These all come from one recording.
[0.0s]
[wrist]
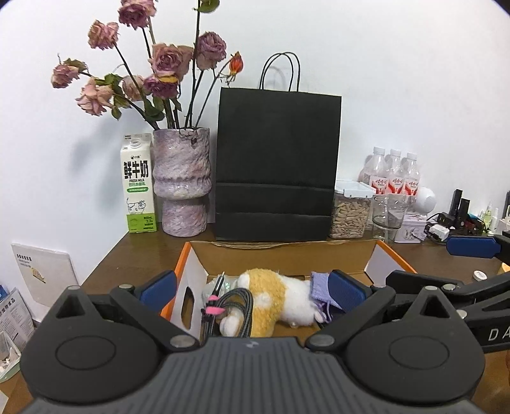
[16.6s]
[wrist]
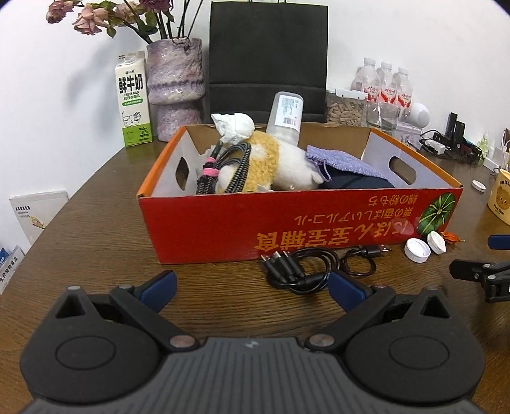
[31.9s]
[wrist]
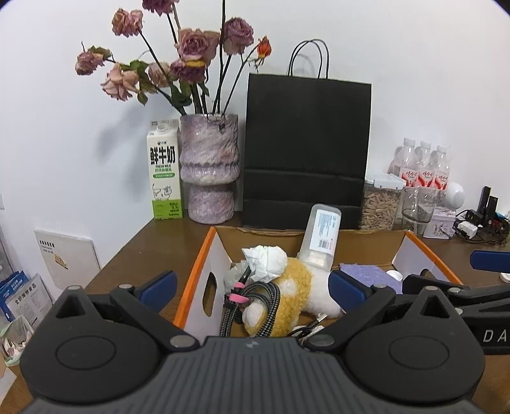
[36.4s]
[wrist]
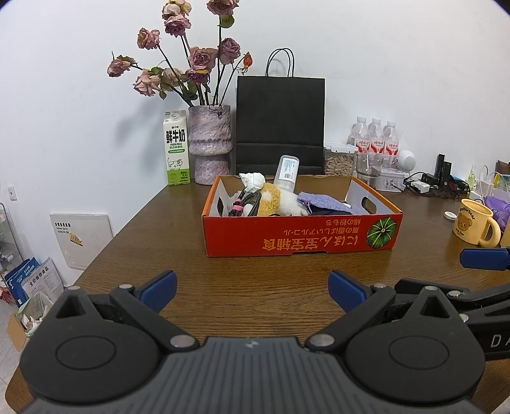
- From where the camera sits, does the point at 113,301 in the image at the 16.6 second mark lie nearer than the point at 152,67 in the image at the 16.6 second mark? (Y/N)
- Y.
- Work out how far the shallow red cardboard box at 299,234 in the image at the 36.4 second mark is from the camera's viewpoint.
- 34.9 centimeters.
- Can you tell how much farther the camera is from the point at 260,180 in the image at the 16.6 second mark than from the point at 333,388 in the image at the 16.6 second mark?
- 20.4 centimeters.
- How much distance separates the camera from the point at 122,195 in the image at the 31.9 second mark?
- 65.0 centimeters.
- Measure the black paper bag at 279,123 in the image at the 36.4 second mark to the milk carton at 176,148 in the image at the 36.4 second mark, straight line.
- 31.9 centimeters.
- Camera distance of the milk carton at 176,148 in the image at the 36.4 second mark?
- 68.6 centimeters.
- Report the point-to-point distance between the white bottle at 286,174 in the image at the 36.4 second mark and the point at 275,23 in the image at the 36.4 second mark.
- 56.2 centimeters.
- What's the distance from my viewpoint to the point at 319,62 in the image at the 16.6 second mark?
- 42.0 centimeters.
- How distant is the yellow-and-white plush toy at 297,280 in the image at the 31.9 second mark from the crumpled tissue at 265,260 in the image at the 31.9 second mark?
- 4.5 centimeters.
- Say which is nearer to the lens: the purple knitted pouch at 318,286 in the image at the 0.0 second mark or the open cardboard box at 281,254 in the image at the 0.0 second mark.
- The purple knitted pouch.
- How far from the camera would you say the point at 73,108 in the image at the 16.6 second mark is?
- 52.1 centimeters.
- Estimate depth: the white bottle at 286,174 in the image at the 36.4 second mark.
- 47.0 centimeters.
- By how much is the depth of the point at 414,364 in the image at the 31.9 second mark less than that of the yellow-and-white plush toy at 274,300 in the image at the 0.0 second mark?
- 21.1 centimeters.
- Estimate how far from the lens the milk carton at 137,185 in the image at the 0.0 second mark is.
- 49.6 centimeters.
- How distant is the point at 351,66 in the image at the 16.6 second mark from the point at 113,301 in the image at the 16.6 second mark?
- 70.5 centimeters.
